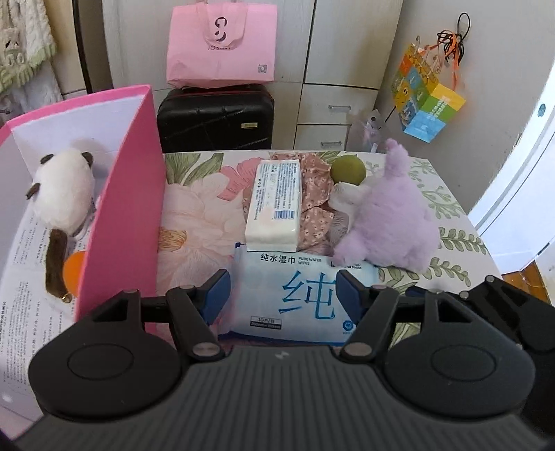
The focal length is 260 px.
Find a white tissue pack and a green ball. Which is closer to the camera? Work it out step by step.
White tissue pack: pixel (274, 201), depth ≈ 21.5 cm
Green ball: pixel (348, 169), depth ≈ 25.3 cm
Depths: 21.5 < 25.3
Answer: white tissue pack
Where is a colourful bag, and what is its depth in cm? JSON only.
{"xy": [427, 101], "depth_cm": 55.6}
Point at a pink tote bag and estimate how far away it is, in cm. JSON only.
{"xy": [222, 45], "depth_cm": 61.1}
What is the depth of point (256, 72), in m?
0.664
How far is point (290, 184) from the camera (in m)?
0.225
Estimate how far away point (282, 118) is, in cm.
99.3
